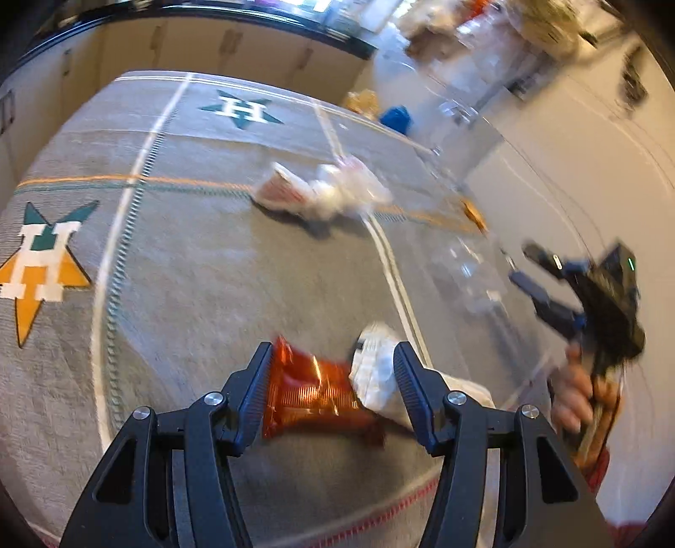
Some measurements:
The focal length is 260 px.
the surface at (203, 225)/the surface at (488, 104) closer to camera: the surface at (203, 225)
range to the surface at (174, 213): 0.148m
camera range to the surface at (135, 407): 0.085m
the surface at (478, 221) depth (from camera): 0.399m
the surface at (268, 185) range from camera: 0.177m
the surface at (271, 446) range from camera: 0.109m
